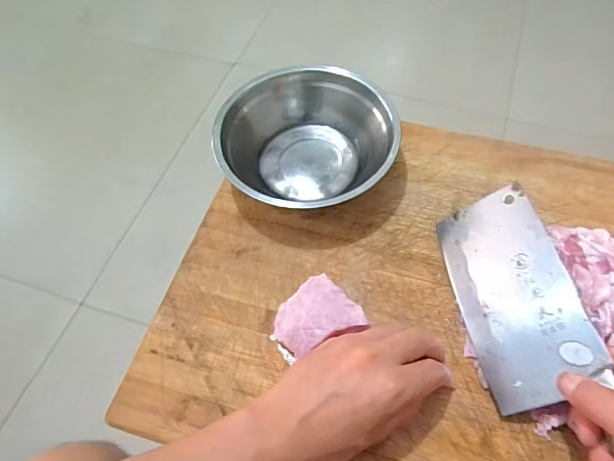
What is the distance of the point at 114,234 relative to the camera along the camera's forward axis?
108.5 cm

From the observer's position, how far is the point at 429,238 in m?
0.413

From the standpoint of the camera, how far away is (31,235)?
3.180ft

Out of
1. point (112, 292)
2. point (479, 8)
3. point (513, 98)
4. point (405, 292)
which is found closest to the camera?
point (405, 292)

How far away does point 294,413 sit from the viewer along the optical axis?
0.281 meters

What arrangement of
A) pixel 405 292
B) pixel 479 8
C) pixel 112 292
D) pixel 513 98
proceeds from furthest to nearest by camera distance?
pixel 479 8, pixel 513 98, pixel 112 292, pixel 405 292

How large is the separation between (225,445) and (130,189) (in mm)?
977

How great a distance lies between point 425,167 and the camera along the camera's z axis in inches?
18.10

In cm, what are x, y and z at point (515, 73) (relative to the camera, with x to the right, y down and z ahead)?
(62.4, -47.0, 123.4)

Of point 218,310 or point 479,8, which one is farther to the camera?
point 479,8

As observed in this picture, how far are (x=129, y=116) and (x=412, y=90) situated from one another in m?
0.779

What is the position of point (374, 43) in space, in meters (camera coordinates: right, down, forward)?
(0.203, -0.559, 1.259)

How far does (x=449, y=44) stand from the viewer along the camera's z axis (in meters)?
1.291

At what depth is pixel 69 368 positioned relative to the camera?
2.935ft

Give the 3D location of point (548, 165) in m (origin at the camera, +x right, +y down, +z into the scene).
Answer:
(0.266, -0.072, 0.448)

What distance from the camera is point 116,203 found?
110.2cm

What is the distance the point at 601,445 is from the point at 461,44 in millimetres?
1296

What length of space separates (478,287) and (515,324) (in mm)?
44

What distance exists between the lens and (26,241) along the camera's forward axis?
3.163 ft

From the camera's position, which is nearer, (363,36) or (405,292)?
(405,292)

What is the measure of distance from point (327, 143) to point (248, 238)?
0.479 ft

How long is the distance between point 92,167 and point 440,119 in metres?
0.896
